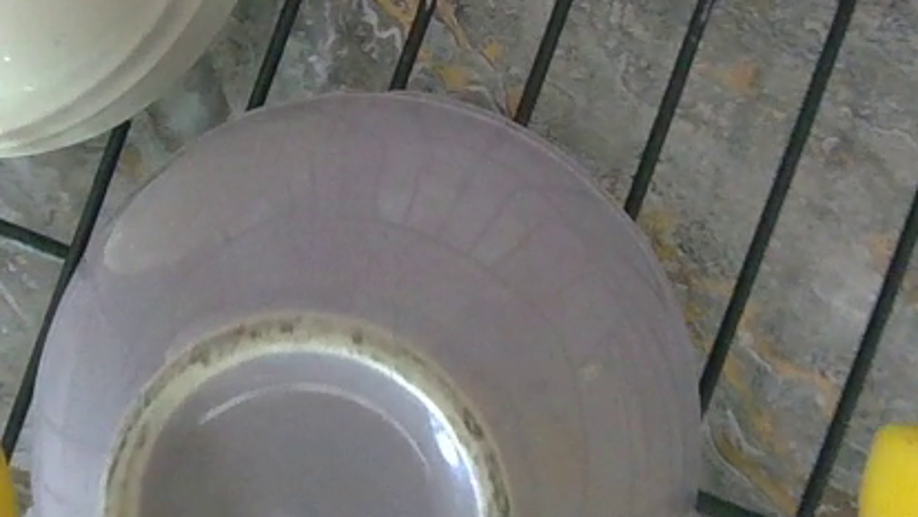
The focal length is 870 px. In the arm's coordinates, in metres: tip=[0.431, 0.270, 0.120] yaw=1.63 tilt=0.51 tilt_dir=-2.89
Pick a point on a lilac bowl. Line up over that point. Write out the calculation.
Lilac bowl: at (369, 429)
Spot straight below the gripper: (445, 454)
Offset right in the picture ≈ -0.009 m
Offset up in the picture ≈ 0.003 m
Picture right, in the arm's axes = (cos(yaw), sin(yaw)) = (cos(1.63), sin(1.63)) = (-0.059, 0.998)
Picture up, in the arm's axes = (-sin(yaw), cos(yaw)) = (-0.998, -0.059)
Move = offset right × picture right + offset up × picture up = -0.009 × (-0.059, 0.998) + 0.003 × (-0.998, -0.059) = (-0.002, -0.009) m
New position = tip + move = (0.431, 0.270) + (-0.002, -0.009) = (0.429, 0.261) m
Length of the move = √((-0.002)² + (-0.009)²) = 0.009 m
Lined up already (within 0.02 m)? 0.009 < 0.02, so yes
